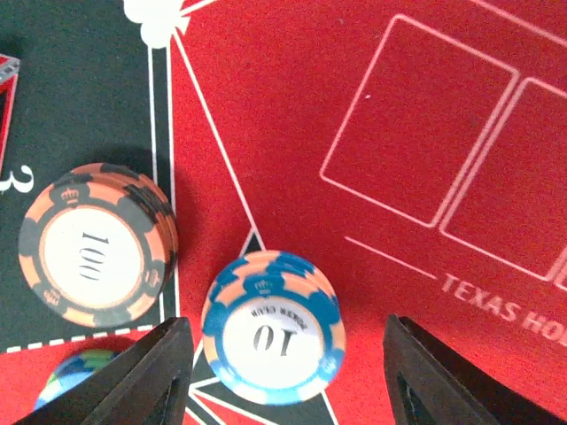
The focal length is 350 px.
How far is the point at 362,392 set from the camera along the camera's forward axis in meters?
0.11

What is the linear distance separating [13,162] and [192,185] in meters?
0.05

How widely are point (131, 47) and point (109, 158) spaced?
0.100 ft

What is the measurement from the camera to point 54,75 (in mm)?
94

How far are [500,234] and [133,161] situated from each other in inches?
4.14

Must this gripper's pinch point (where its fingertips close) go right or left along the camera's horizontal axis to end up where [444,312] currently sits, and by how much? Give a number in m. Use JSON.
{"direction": "right", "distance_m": 0.046}

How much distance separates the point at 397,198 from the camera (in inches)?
3.76

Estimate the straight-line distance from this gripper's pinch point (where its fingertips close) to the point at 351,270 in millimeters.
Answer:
26

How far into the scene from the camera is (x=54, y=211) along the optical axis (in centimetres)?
8.7

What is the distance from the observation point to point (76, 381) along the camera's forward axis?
101 mm

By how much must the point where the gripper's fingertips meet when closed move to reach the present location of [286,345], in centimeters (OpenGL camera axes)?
(0.0, -0.2, 0.0)

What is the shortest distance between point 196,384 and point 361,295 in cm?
6.1

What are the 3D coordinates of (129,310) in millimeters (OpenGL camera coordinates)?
(-41, -26, -92)

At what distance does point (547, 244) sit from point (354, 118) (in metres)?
0.07

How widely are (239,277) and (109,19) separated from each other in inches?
3.02

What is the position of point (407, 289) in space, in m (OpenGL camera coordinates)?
(0.037, -0.023, -0.101)

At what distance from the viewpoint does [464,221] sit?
9.6cm

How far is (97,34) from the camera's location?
0.299ft

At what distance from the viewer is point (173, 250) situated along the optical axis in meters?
0.09

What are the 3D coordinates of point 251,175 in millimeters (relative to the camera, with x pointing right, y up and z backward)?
(-9, 10, -97)

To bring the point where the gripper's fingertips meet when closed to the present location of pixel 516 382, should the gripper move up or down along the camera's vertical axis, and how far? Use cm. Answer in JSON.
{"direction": "down", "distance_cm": 1.8}

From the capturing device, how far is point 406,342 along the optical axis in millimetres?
78
